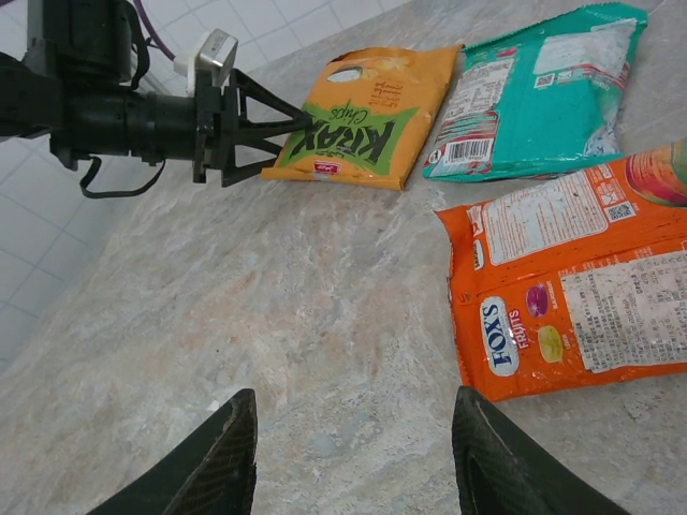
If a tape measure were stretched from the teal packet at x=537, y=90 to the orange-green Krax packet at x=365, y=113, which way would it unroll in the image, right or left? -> left
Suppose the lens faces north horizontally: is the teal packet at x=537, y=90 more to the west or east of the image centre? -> east
